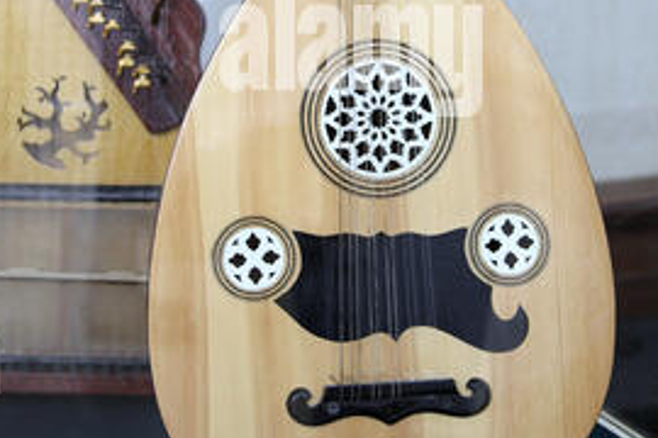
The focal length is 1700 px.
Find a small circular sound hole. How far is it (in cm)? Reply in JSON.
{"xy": [508, 244], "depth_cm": 133.7}
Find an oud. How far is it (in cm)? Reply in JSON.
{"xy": [378, 208], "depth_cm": 132.4}
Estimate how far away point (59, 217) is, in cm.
144.5
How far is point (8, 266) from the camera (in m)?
1.445
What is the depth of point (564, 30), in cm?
168.4
